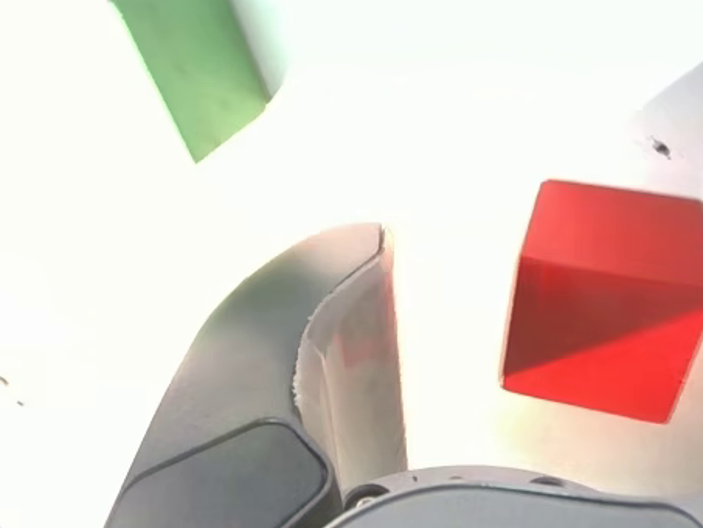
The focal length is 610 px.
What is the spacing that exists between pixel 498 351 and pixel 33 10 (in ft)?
0.578

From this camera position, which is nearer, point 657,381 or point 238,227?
point 657,381

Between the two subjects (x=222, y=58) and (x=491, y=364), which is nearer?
(x=222, y=58)

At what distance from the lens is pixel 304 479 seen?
66 millimetres

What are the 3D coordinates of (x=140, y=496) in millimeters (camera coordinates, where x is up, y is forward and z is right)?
(-26, 67, -23)

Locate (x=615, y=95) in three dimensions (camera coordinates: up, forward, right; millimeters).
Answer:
(39, 137, 61)

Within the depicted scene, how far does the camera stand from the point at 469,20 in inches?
5.58

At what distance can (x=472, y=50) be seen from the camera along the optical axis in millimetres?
145

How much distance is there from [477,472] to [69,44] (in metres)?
0.185

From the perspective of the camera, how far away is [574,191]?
0.145m

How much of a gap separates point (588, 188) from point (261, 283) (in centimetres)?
9.1

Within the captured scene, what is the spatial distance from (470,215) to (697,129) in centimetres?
6.0

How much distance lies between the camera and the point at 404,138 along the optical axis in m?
0.164

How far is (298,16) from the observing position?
0.515 ft

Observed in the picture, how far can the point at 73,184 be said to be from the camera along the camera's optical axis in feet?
0.734

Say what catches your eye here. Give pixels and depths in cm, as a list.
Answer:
- green cube (194, 59): 14.7 cm
- red cube (612, 302): 11.3 cm

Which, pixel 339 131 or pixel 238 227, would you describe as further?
pixel 238 227

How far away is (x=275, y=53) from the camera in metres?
0.165
